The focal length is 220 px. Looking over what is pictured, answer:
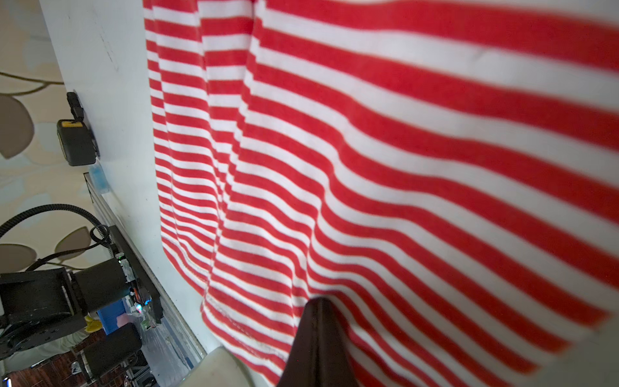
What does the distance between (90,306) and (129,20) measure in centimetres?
37.8

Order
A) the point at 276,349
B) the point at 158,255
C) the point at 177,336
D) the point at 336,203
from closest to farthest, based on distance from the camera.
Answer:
the point at 336,203 → the point at 276,349 → the point at 158,255 → the point at 177,336

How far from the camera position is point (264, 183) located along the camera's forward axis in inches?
3.60

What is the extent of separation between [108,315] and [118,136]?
2.338ft

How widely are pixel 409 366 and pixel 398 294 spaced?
2.6cm

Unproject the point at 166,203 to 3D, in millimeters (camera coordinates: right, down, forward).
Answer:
(-121, 7, 188)

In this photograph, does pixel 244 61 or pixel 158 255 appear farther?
pixel 158 255

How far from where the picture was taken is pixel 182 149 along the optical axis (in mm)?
135

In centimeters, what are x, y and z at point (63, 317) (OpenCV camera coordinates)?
(-33.9, 16.0, 31.5)

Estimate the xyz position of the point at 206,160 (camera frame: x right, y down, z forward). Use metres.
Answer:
(-0.059, -0.018, 0.127)

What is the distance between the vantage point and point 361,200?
64mm

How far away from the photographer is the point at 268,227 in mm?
101

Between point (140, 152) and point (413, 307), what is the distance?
26.0 cm

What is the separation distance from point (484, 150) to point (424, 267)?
0.032 metres

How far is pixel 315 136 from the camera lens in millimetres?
70

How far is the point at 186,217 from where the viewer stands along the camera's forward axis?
163mm

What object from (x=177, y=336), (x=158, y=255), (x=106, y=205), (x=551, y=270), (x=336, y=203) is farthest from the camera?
(x=106, y=205)

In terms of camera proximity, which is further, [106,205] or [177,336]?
[106,205]

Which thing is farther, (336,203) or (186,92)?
(186,92)

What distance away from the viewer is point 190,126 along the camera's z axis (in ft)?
0.413

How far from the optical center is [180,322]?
0.288 metres

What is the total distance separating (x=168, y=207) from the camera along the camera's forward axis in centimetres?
18.8

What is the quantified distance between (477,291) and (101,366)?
2.827 feet
